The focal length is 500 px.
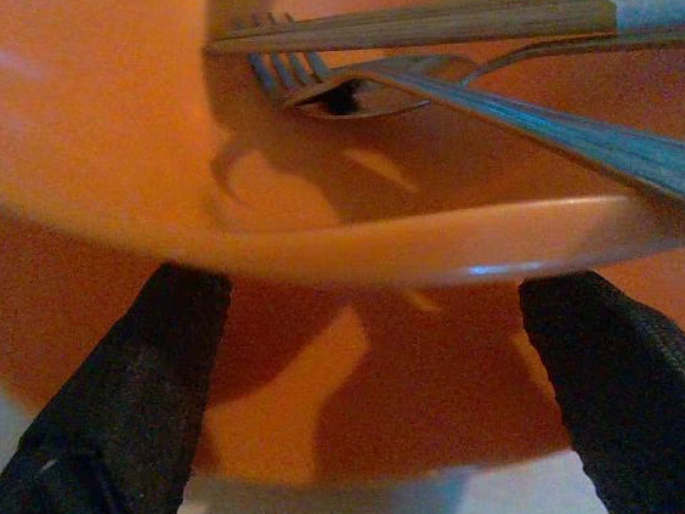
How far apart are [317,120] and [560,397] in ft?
0.288

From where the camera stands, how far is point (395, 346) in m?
0.107

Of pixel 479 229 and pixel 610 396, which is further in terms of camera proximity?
pixel 610 396

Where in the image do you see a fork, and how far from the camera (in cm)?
(298, 79), 13.8 cm

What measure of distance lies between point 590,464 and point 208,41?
0.130m

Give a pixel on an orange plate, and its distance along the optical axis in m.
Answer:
[344,428], 0.095 m

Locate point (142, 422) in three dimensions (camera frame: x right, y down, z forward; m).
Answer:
(-0.026, 0.022, 0.065)

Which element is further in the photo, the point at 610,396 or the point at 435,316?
the point at 435,316

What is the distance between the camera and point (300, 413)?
9.8cm

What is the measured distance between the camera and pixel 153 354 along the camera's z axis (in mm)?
69

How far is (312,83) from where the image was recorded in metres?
0.135

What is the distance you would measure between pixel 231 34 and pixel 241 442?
102mm

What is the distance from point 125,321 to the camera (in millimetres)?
73

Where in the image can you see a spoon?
(369, 89)

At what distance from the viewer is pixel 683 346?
0.067m

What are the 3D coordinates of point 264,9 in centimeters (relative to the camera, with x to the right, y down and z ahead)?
(-2.2, -7.1, 14.1)

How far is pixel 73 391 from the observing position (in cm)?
6.2

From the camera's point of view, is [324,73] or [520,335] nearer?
[520,335]

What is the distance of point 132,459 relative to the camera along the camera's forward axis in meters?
0.062

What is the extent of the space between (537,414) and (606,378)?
0.023 metres
